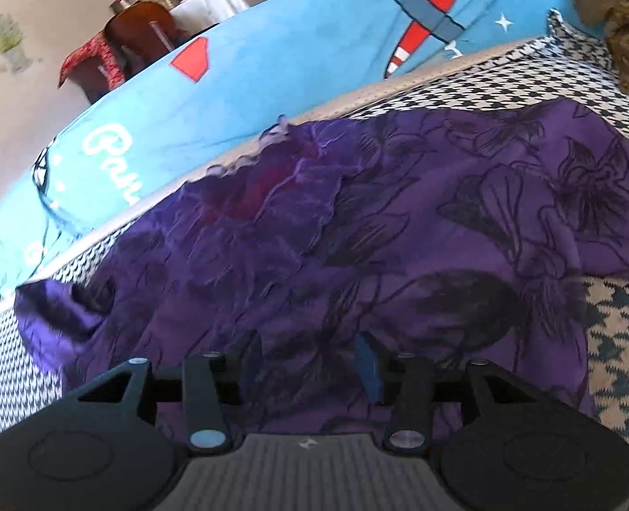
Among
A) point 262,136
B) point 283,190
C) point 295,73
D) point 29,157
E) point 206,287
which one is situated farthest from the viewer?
point 29,157

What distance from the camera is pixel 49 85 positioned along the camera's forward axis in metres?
1.286

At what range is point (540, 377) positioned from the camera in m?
0.120

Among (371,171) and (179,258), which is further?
(179,258)

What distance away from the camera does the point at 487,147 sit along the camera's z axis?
20.7cm

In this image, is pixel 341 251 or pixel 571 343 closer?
pixel 571 343

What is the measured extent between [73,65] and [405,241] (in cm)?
176.2

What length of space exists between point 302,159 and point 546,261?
0.224m

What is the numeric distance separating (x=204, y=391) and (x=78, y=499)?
0.043m

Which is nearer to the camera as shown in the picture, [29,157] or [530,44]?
[530,44]

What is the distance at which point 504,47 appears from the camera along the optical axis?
344 mm

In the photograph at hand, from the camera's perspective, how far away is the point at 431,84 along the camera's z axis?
0.362 metres

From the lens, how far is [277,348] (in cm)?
19.3

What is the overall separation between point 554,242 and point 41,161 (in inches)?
26.41

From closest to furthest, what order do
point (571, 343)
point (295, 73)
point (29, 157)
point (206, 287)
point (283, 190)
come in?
point (571, 343) → point (206, 287) → point (283, 190) → point (295, 73) → point (29, 157)

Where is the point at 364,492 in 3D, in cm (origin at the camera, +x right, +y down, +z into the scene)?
(0.8, 3.8, 4.4)

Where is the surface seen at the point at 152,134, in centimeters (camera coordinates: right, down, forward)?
(-22.4, -16.9, 41.2)

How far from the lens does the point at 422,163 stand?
22.9cm

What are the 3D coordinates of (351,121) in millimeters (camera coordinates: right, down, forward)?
(35, -127, 302)

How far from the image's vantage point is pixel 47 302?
1.042 feet

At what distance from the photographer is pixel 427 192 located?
212mm

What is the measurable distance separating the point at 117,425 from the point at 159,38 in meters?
1.573

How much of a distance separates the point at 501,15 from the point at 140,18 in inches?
54.61
